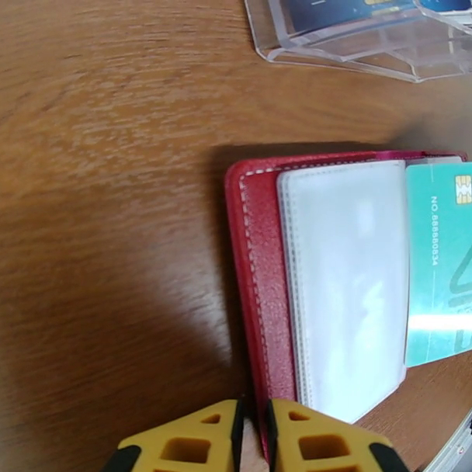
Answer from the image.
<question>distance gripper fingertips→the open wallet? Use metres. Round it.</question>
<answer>0.05</answer>
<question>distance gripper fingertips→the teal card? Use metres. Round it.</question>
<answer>0.09</answer>
